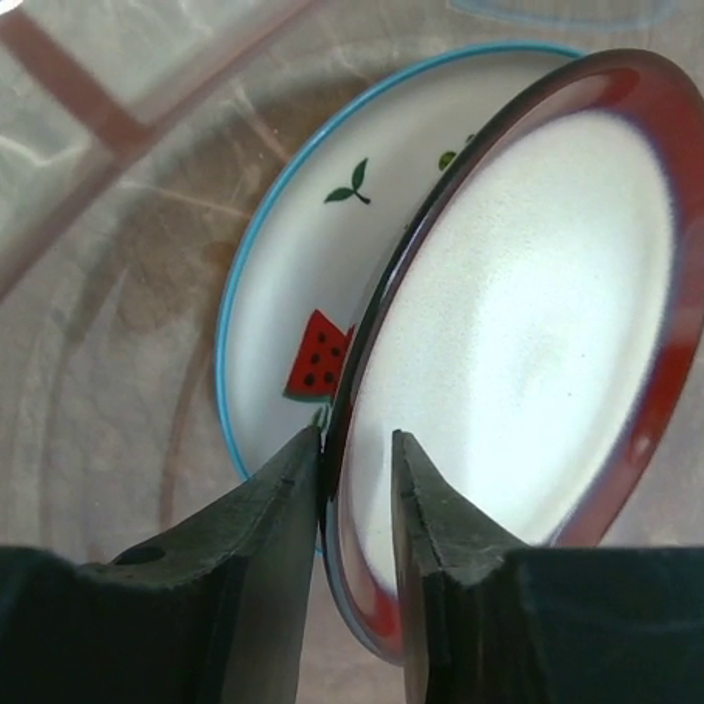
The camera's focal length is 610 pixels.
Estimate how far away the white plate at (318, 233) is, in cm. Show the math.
Actual size ≈ 14.6 cm
Opposite edges: (217, 405), (482, 45)
Apparent size = √((482 - 217)² + (405 - 45)²) = 447 px
Distance from the camera = focal length · actual size / apparent size = 610 · 14.6 / 447 = 19.9 cm
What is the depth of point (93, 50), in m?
0.164
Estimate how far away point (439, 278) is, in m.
0.184
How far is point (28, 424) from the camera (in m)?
0.196
